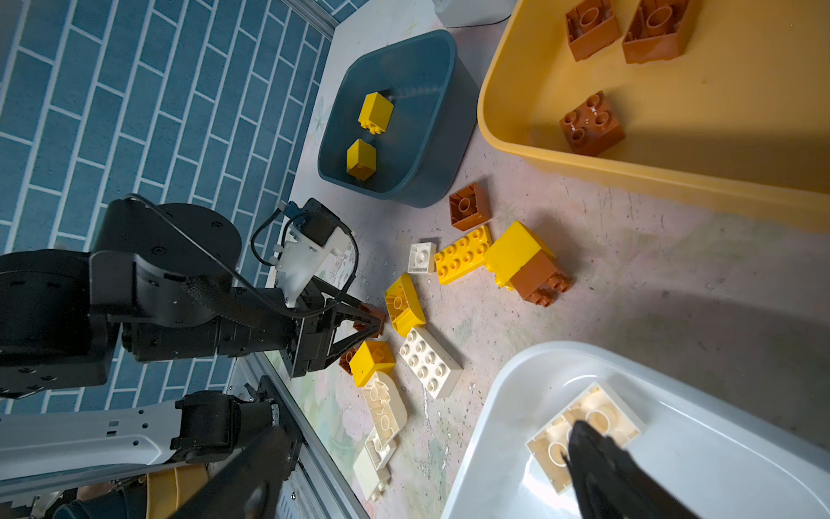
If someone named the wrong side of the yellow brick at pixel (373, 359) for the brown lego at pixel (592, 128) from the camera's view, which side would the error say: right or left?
left
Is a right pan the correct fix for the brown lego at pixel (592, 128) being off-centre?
yes
